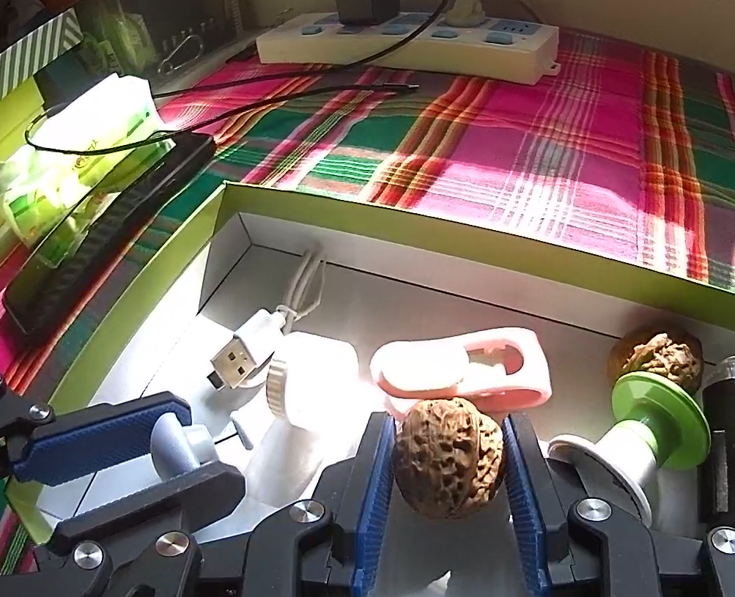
1. Distance of the walnut at column 449, row 455 relative to the pink clip at column 470, row 368?
2.8 cm
2. Where along the depth axis is the grey knob at column 174, row 443, counting from the camera?
10.9 cm
3. Estimate how far from the lens the walnut at column 449, row 455 is.
9.9 cm
4. How far off is the point at column 429, row 576 from the grey knob at column 174, row 443?
7.6 cm
5. Along the viewing direction, how far away is the green-and-white spool at column 649, row 433?
9.1 cm
6. From the camera, how far is the point at column 148, row 381?
15.9 cm
